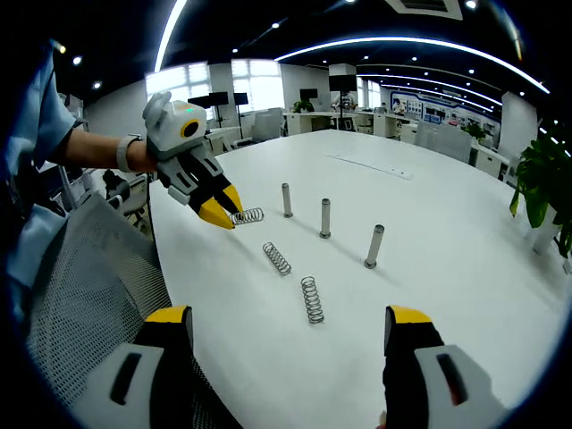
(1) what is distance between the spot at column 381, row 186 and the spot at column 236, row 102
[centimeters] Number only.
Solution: 466.8
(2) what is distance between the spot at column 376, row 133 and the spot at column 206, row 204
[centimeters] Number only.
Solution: 558.4
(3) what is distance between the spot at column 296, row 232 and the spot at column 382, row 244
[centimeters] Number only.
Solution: 13.4
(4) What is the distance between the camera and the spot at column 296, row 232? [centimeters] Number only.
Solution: 29.1
